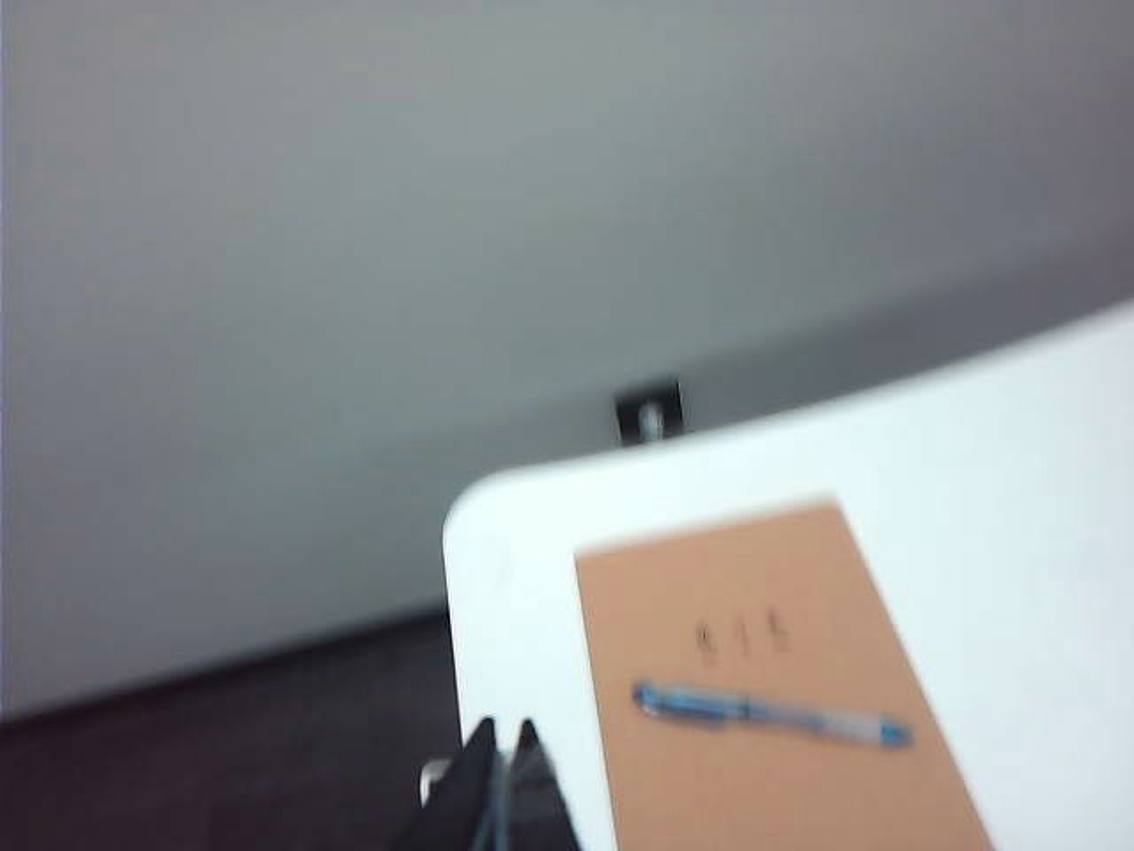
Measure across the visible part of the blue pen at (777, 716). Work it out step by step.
Physical size: about 15.1 cm
Endpoints: (633, 696), (911, 735)
Size in pixels = sqrt((911 - 633)^2 + (735 - 696)^2) = 281 px
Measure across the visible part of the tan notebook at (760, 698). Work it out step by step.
Physical size: about 17.9 cm
Endpoints: (601, 722), (915, 675)
Size in pixels = sqrt((915 - 601)^2 + (722 - 675)^2) = 317 px
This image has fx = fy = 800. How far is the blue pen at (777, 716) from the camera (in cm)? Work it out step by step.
Distance from the camera = focal length * physical size / size in pixels = 800 * 15.1 / 281 = 43.0 cm
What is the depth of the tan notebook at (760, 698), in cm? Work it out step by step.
Distance from the camera = focal length * physical size / size in pixels = 800 * 17.9 / 317 = 45.2 cm
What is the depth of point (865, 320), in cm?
103.0
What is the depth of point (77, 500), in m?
1.001
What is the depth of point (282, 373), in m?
0.916
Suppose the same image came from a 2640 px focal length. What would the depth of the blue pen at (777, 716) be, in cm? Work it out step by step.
Distance from the camera = focal length * physical size / size in pixels = 2640 * 15.1 / 281 = 141.9 cm
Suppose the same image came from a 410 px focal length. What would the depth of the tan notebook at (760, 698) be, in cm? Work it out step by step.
Distance from the camera = focal length * physical size / size in pixels = 410 * 17.9 / 317 = 23.2 cm
